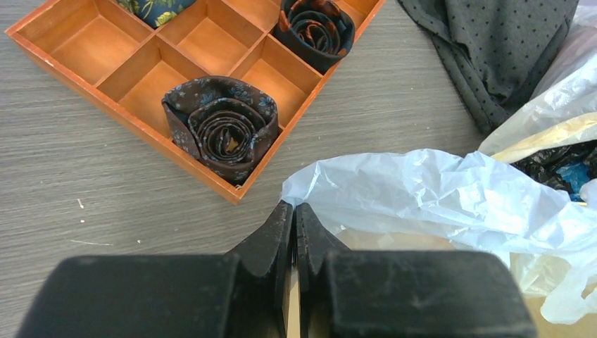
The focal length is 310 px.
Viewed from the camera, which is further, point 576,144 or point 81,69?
point 576,144

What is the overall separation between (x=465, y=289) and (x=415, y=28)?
1.779 feet

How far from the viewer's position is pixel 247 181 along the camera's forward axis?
0.303 metres

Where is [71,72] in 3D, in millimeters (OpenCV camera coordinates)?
(-211, -91, 280)

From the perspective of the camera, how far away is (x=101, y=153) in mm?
315

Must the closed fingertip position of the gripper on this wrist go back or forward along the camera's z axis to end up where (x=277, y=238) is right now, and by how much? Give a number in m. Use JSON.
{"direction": "back", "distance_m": 0.054}

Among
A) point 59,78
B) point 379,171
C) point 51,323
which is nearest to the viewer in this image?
point 51,323

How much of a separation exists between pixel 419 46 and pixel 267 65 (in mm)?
255

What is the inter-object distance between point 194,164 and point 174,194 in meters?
0.057

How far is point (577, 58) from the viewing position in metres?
0.398

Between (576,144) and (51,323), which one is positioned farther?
(576,144)

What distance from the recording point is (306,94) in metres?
0.395

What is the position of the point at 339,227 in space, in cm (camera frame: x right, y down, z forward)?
(2.0, 2.8, 14.9)

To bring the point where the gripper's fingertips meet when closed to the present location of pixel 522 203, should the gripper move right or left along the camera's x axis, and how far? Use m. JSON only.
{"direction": "right", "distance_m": 0.108}

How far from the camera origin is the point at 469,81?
1.511 ft

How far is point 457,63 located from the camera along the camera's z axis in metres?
0.471

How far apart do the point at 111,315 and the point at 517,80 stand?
0.577 m

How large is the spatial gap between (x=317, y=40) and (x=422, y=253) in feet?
1.274

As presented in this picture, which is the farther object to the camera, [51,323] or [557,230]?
[557,230]

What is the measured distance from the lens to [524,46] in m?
0.452

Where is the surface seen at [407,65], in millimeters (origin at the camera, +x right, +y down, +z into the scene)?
(168, -162, 464)

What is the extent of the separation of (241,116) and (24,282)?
0.817 feet

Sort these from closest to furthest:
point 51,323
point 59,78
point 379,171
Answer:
point 51,323 → point 379,171 → point 59,78

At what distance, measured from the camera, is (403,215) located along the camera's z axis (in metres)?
0.139

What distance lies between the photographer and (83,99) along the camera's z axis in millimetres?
322

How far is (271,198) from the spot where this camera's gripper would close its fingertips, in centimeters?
20.8

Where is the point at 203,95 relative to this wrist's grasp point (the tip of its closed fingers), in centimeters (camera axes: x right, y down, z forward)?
(-9.0, -9.1, 14.6)
